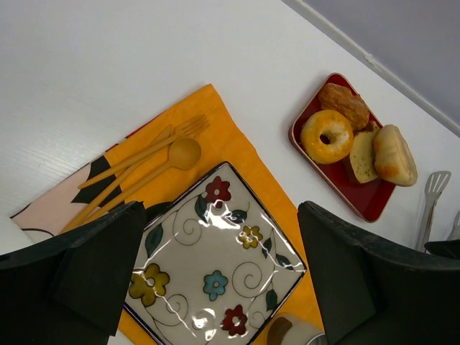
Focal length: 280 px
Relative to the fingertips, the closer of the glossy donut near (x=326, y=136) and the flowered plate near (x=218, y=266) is the flowered plate.
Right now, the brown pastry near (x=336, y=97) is 0.387 m from the gripper tips.
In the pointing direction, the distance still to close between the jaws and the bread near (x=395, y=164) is 0.209 m.
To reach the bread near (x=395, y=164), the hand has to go right.
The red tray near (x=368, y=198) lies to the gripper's right.
